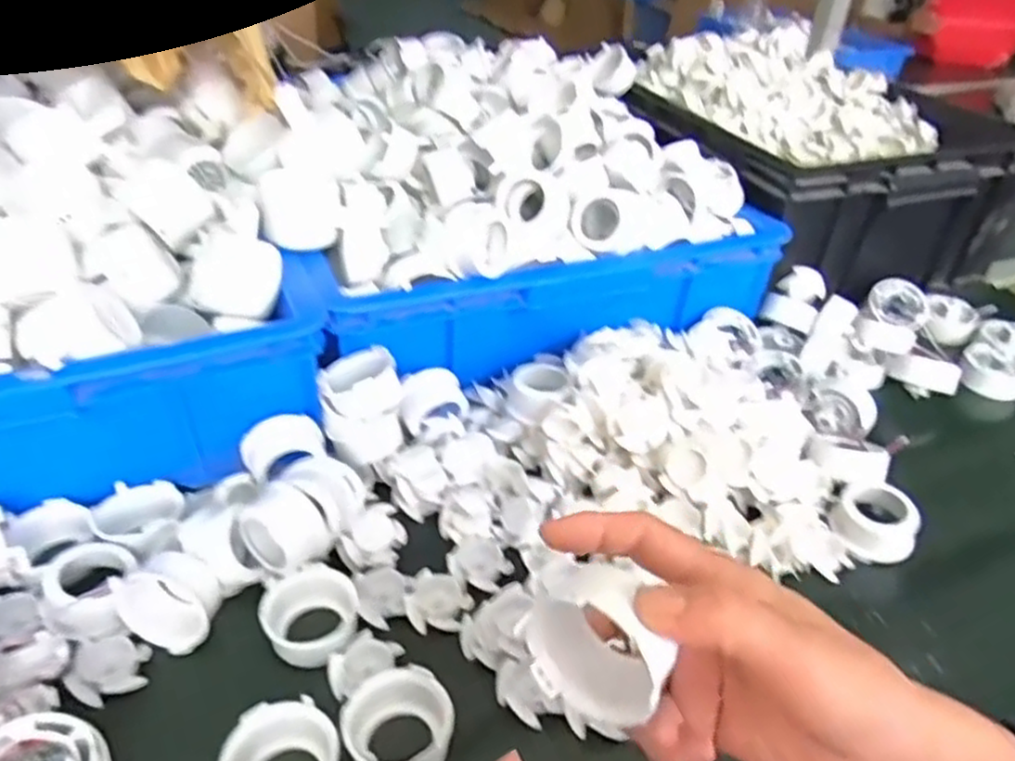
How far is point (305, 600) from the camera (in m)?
0.418
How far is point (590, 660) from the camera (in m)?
0.248
